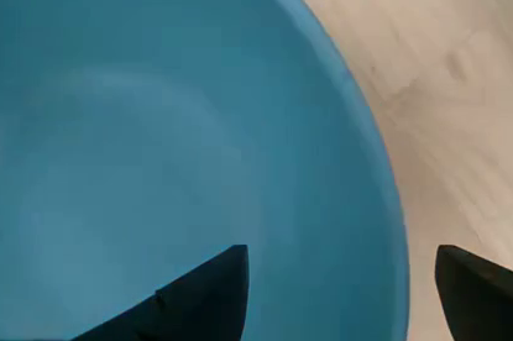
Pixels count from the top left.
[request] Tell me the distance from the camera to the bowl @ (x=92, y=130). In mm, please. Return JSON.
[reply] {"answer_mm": 132}
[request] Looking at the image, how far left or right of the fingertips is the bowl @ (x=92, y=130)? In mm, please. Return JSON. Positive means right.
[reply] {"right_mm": -81}
